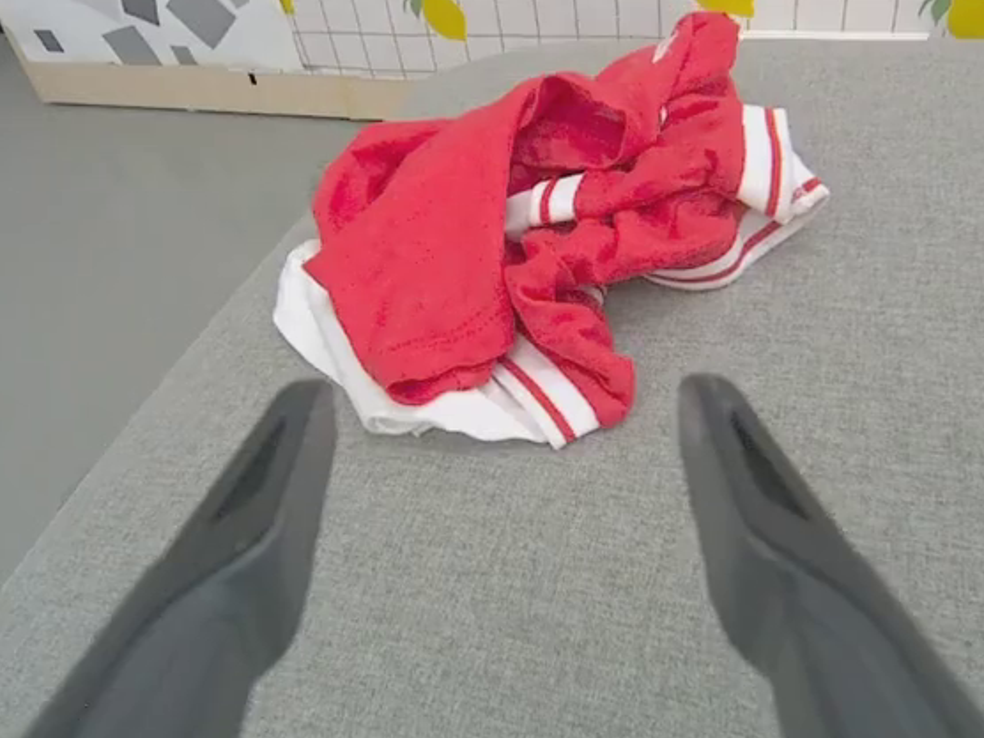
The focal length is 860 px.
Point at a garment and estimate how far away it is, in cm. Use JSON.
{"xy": [611, 177], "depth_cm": 30.3}
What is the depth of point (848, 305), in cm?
29.2
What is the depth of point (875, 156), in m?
0.354
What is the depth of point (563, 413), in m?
0.273
